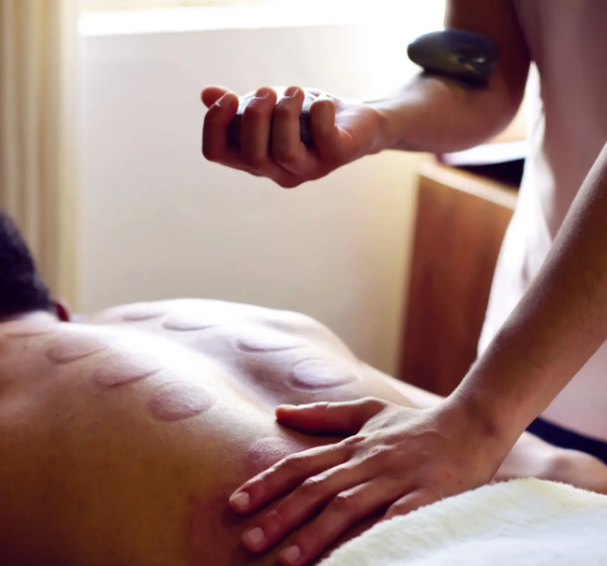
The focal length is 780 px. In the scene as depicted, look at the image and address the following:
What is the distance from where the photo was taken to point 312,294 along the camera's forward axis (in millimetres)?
2252

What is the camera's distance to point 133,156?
1.85m

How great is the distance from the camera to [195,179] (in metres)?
1.93

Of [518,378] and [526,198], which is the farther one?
[526,198]

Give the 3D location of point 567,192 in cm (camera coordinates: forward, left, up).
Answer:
(110, -37, 13)

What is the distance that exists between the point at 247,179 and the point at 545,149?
0.99 meters

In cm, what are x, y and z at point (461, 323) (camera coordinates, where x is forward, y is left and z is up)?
(207, -42, -11)

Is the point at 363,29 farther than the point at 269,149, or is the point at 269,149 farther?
the point at 363,29

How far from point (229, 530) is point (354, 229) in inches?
61.2

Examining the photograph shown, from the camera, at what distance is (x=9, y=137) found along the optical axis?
1594mm

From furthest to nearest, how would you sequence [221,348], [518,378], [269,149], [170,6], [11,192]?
[170,6] → [11,192] → [221,348] → [269,149] → [518,378]

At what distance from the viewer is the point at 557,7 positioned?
1.05 metres

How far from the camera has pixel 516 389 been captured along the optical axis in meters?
0.72

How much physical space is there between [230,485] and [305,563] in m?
0.14

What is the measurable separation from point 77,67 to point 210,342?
0.85 metres

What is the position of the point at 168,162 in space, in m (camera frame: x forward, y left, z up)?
(1.89, 0.33, 0.29)

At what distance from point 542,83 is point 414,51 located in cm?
19

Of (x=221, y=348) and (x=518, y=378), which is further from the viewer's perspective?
(x=221, y=348)

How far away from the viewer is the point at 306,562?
26.8 inches

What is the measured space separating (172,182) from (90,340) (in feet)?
3.15

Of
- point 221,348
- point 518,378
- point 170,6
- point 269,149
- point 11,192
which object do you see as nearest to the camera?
point 518,378

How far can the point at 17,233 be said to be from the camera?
1.32m

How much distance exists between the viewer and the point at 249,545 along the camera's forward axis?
0.70m
